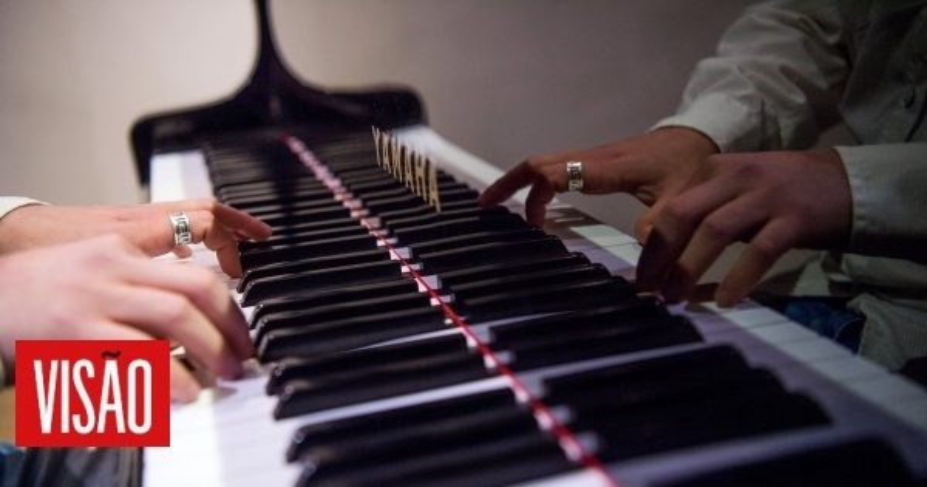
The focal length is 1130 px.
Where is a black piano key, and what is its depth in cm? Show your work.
Position in the image: (417, 438)
Endpoints: (303, 459), (532, 416)
Size in pixels = sqrt((532 - 303)^2 + (459 - 416)^2) = 233 px
True size ≈ 9.0 cm
Depth = focal length * true size / size in pixels = 1130 * 9.0 / 233 = 43.6 cm
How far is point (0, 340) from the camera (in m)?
0.48
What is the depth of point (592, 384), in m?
0.47
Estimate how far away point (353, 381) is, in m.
0.48
